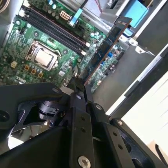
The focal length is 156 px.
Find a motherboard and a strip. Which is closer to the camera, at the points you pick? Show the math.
Motherboard: pixel (20, 51), depth ≈ 36.5 cm
Strip: pixel (106, 44), depth ≈ 14.9 cm
Depths: 14.9 < 36.5
Answer: strip
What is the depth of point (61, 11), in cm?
31.7
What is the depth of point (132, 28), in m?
0.211
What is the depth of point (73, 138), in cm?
7.3
